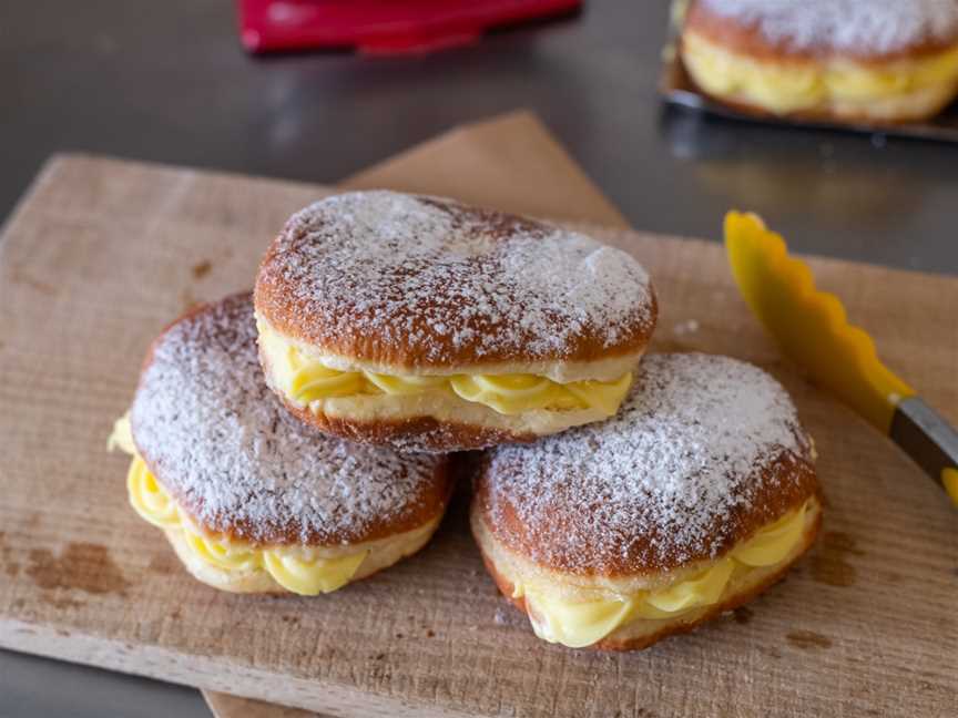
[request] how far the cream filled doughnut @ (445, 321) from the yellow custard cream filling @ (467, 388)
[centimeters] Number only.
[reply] 2.0
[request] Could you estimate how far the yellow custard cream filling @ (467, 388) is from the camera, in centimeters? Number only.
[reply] 45.3
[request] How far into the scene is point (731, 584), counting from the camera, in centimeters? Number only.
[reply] 47.0
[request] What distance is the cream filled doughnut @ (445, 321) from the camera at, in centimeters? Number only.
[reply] 44.5
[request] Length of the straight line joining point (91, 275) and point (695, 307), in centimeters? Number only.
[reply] 20.9
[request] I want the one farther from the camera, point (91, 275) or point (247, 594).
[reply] point (91, 275)
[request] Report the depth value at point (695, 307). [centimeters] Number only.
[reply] 57.4
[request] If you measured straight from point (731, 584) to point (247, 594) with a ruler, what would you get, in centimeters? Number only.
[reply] 13.6
